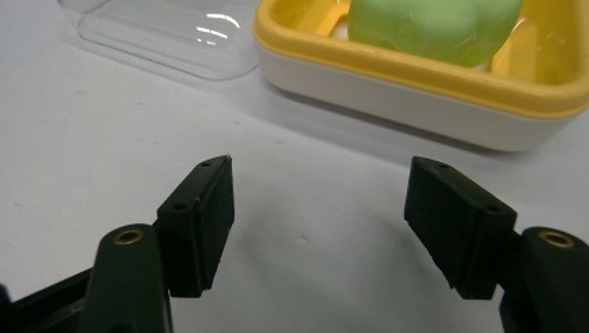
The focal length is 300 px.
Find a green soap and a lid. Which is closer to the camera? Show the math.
Green soap: pixel (454, 31), depth ≈ 10.6 cm
Lid: pixel (189, 35), depth ≈ 17.9 cm
Compare the depths: 10.6 < 17.9
Answer: green soap
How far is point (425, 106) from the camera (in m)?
0.113
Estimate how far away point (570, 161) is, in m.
0.123
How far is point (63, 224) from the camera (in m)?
0.117
